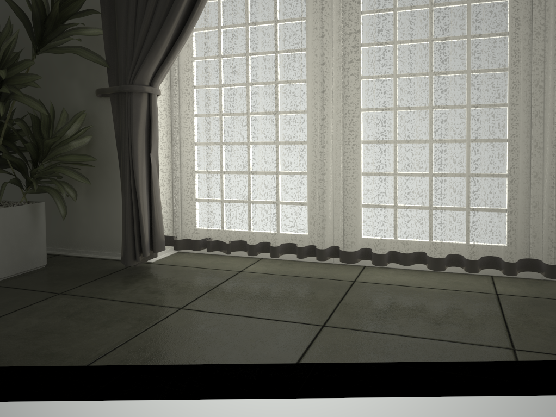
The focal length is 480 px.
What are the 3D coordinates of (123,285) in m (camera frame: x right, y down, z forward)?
(-0.72, 0.36, 2.28)

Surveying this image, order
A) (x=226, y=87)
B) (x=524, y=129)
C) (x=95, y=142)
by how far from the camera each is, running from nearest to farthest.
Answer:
(x=524, y=129) < (x=226, y=87) < (x=95, y=142)

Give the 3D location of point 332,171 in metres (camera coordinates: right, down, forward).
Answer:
(0.26, -0.18, 2.30)

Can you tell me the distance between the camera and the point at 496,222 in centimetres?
210

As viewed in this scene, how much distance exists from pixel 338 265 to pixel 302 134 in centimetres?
77

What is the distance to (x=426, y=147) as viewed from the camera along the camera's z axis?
2146 mm

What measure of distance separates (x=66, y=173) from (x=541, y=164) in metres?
2.29

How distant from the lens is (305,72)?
7.29 feet

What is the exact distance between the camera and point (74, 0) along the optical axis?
2.22 metres

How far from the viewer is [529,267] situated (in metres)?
2.08

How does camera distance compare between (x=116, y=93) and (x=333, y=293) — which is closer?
(x=333, y=293)

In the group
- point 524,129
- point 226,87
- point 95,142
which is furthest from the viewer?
point 95,142

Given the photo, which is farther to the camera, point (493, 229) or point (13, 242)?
point (13, 242)

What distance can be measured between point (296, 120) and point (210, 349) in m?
1.20

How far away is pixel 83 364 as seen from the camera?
149 cm

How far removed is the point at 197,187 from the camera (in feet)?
8.23

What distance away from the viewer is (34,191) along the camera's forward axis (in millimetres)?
2593

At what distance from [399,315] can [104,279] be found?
141 centimetres

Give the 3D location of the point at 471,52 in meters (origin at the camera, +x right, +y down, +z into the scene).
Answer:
(0.81, -0.65, 1.97)

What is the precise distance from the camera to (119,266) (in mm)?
2634

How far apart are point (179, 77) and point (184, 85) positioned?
0.16 ft

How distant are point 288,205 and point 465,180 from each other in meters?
0.84

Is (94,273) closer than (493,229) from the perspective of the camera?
No
